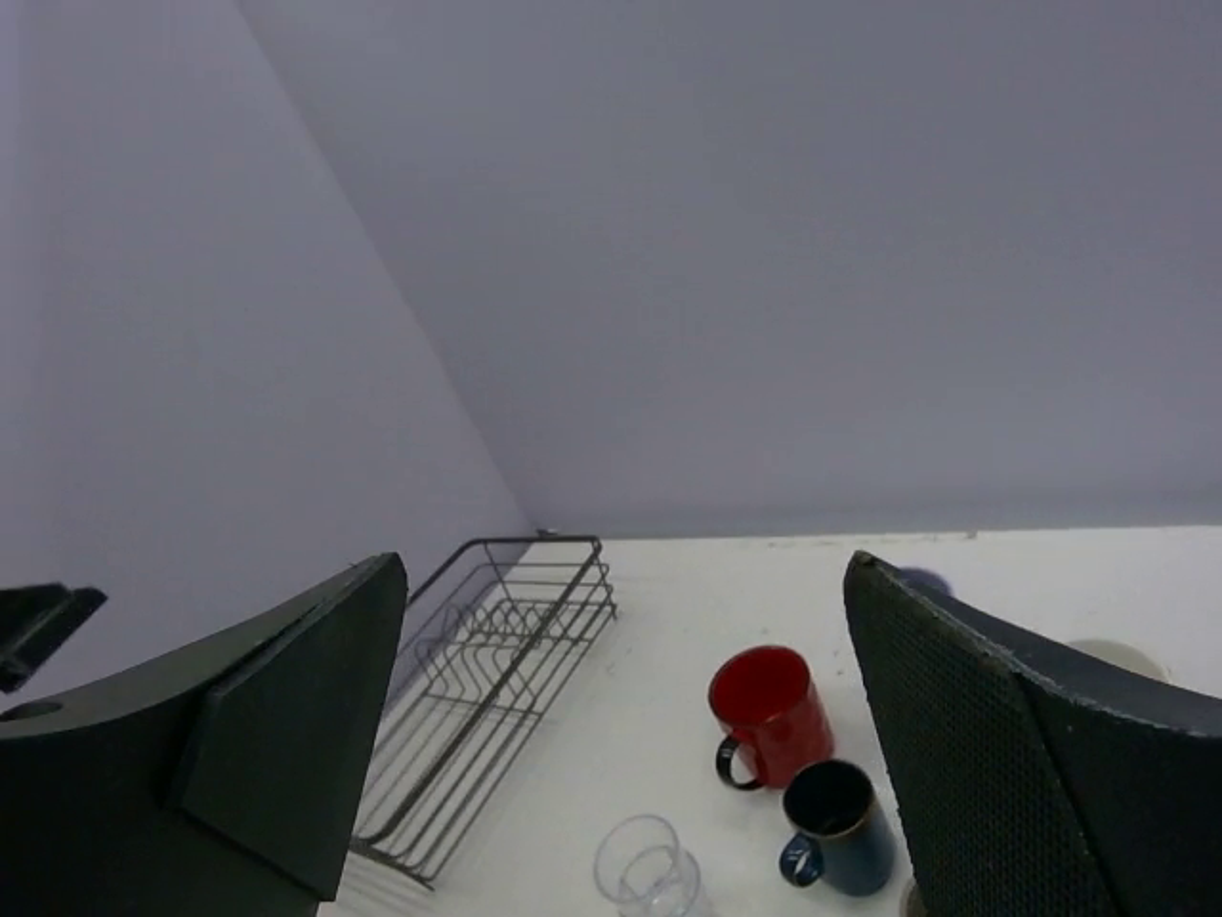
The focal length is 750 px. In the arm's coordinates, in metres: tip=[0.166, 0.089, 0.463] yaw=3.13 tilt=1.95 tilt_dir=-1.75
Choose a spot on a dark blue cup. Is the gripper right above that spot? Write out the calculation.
Dark blue cup: at (842, 845)
Going straight down, the gripper lands: below the image
Gap right in the image ≈ -0.014 m
Gap up in the image ≈ 0.202 m
Image right, in the arm's axes = (cos(yaw), sin(yaw)) = (cos(3.13), sin(3.13)) = (-1.000, 0.012)
Image up, in the arm's axes = (-sin(yaw), cos(yaw)) = (-0.012, -1.000)
Move = gap right × image right + gap up × image up = -0.014 × (-1.000, 0.012) + 0.202 × (-0.012, -1.000) = (0.012, -0.202) m
New position = tip + move = (0.166, 0.089) + (0.012, -0.202) = (0.178, -0.113) m
Distance to move = √(0.012² + (-0.202)²) = 0.202 m
Lined up (within 0.02 m)? 0.202 ≥ 0.02, so no
